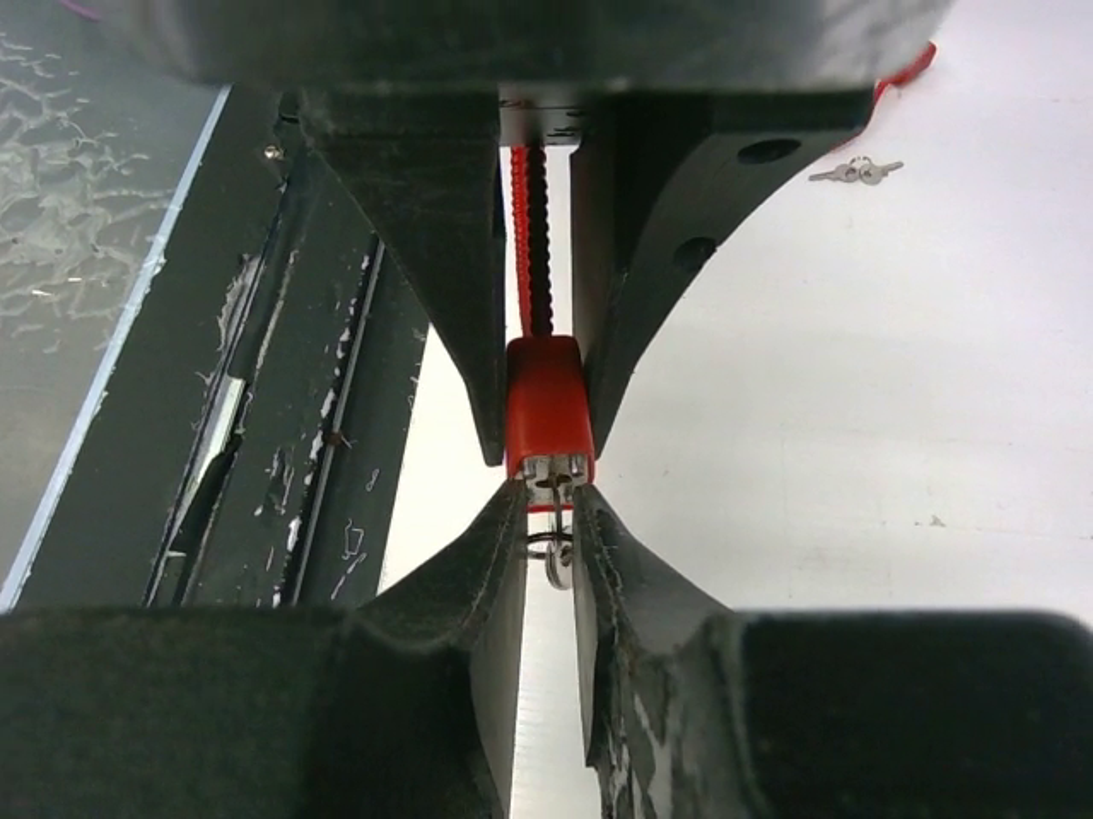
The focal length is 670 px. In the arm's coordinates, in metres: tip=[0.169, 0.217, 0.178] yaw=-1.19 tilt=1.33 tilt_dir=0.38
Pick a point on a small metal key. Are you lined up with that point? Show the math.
Small metal key: pixel (550, 543)
Where the gripper would land, going straight down: (549, 500)
Error right in the image ≈ 0.000 m
Error up in the image ≈ -0.008 m
Image right, in the arm's axes = (cos(yaw), sin(yaw)) = (cos(-1.19), sin(-1.19)) = (0.372, -0.928)
Image up, in the arm's axes = (-sin(yaw), cos(yaw)) = (0.928, 0.372)
Move = error right × image right + error up × image up = 0.000 × (0.372, -0.928) + (-0.008) × (0.928, 0.372) = (-0.007, -0.003) m
Goal = tip + move = (0.169, 0.217) + (-0.007, -0.003) = (0.162, 0.214) m
Distance to move = √((-0.007)² + (-0.003)²) = 0.008 m
Lined up (within 0.02 m)? 0.008 < 0.02, so yes
